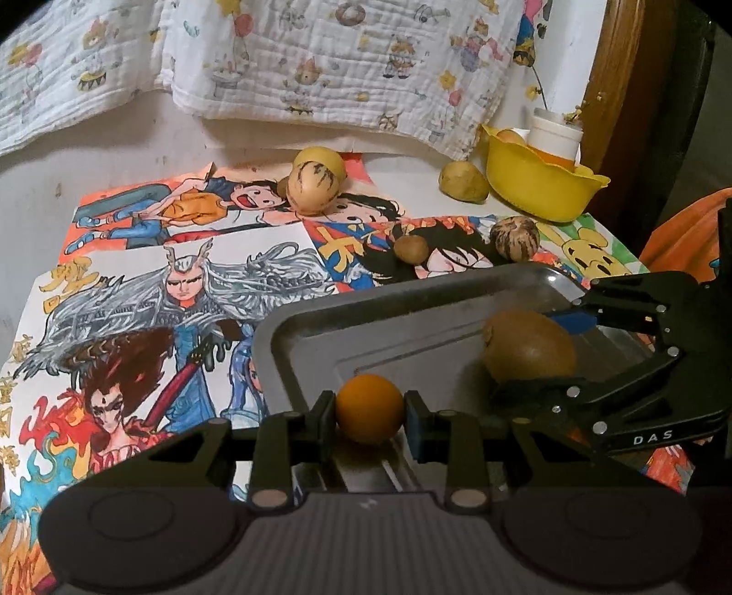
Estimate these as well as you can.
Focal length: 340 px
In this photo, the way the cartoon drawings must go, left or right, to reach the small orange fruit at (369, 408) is right.
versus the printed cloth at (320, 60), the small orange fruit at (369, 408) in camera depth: closer
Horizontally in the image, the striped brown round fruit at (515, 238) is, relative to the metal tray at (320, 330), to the right.
